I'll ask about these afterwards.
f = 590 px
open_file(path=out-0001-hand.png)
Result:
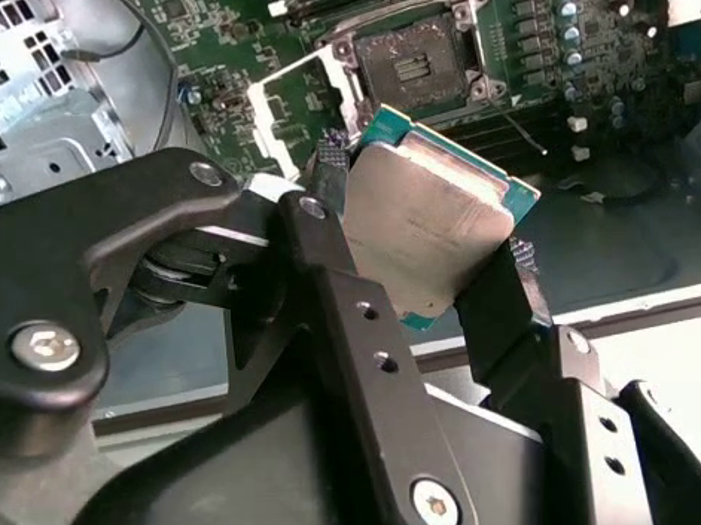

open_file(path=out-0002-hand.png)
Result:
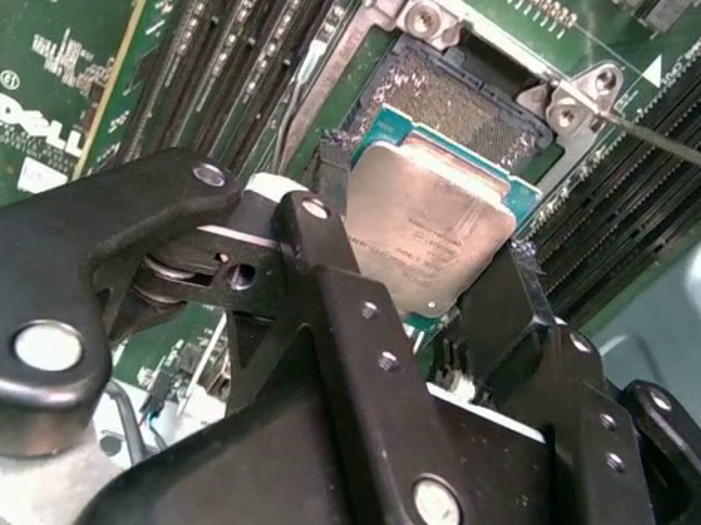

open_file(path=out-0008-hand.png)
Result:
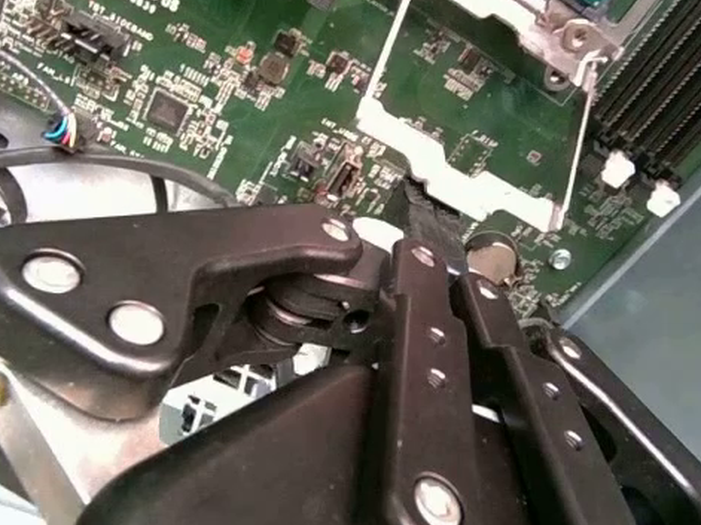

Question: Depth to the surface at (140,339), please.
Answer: 2.7 inches

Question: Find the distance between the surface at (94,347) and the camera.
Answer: 2.5 inches

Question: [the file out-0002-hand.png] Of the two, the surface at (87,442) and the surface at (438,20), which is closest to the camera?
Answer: the surface at (87,442)

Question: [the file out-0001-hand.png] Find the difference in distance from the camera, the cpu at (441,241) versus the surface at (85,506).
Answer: 3.3 inches

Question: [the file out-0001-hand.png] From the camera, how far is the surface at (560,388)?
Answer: 4.0 inches

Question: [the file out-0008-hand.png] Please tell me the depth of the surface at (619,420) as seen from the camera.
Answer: 4.1 inches

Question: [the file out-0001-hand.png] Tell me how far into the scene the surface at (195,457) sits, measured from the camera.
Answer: 2.4 inches

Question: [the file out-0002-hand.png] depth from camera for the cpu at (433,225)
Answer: 5.6 inches

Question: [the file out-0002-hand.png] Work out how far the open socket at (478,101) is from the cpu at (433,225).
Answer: 1.6 inches

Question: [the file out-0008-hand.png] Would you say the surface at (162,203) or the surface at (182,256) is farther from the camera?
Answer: the surface at (162,203)

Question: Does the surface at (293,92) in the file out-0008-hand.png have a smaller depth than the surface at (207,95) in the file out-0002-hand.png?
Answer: nope

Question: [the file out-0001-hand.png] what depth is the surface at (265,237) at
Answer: 4.2 inches

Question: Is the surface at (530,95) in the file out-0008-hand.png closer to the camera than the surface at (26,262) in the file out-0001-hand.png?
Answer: nope

